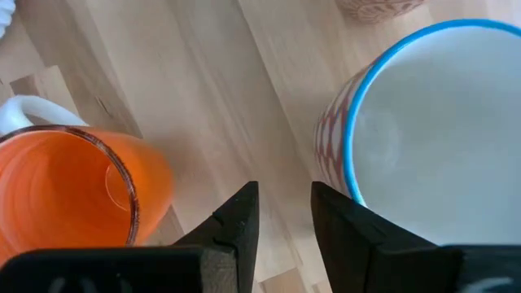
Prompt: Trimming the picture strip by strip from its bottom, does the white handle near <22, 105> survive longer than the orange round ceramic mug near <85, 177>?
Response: yes

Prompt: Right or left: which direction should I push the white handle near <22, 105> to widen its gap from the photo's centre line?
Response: left

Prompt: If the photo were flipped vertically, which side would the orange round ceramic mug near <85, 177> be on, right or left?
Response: left

